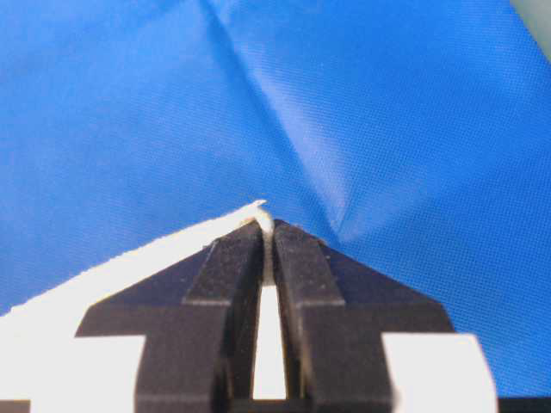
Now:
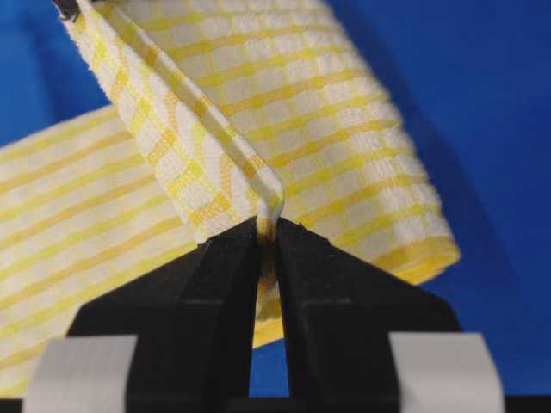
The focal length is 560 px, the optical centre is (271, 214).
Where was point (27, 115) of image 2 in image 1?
out of view
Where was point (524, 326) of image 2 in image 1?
out of view
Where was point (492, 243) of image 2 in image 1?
out of view
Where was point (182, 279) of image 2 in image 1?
on the gripper
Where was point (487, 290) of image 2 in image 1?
out of view
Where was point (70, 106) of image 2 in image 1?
out of view
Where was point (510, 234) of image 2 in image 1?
out of view
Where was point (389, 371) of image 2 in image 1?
on the gripper
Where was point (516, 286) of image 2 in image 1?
out of view
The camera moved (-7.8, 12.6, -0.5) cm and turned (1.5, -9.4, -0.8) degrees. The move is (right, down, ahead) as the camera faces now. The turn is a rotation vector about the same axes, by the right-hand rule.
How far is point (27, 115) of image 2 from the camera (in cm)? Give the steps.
Match in image 1: out of view, so can't triangulate
Depth: about 28.9 cm
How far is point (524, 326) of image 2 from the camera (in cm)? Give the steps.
Match in image 1: out of view, so can't triangulate
Depth: about 21.2 cm
